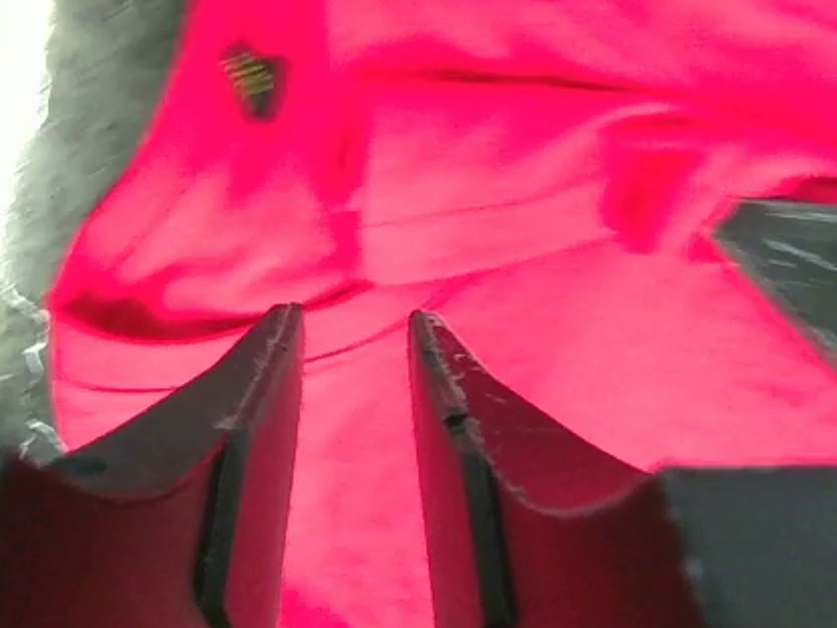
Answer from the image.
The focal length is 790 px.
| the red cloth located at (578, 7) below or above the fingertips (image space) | above |
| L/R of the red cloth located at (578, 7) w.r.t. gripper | right |
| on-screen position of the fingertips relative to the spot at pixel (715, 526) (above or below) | above |
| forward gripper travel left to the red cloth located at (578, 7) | 0.09 metres |
